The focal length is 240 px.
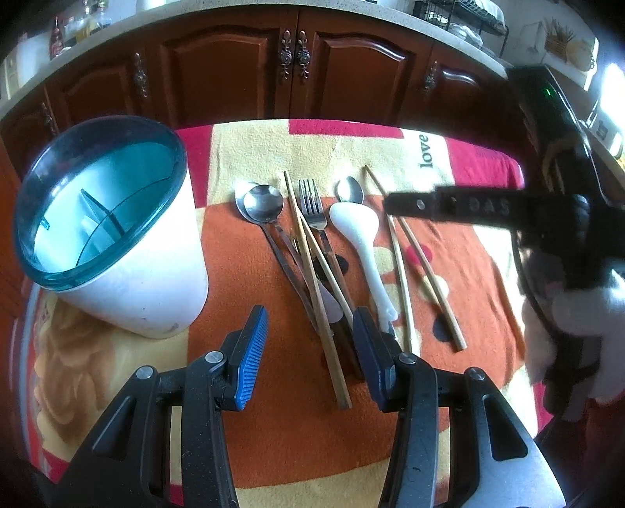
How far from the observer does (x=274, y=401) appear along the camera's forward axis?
0.146 m

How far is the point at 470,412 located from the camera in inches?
1.96

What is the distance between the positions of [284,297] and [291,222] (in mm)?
81

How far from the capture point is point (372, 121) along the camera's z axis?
663mm

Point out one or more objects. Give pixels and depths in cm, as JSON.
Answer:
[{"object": "fork", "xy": [312, 205], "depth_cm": 25.3}, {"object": "white plastic spoon", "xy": [359, 238], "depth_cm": 23.1}]

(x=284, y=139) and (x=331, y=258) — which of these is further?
(x=284, y=139)

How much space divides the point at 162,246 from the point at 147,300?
0.114ft

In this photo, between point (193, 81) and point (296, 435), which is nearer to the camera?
point (296, 435)

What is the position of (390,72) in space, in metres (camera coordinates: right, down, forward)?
(0.237, -0.532, 0.520)

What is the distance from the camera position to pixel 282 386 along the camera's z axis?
0.502ft

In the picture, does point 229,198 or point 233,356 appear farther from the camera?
point 229,198

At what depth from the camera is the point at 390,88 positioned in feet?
1.856

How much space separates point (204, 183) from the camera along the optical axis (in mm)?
244

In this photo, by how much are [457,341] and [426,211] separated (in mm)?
147

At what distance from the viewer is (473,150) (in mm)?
319

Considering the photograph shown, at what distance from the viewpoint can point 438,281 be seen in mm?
216

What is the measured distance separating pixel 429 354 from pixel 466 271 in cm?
11.5

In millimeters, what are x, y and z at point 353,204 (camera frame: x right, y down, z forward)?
(49, -57, 259)
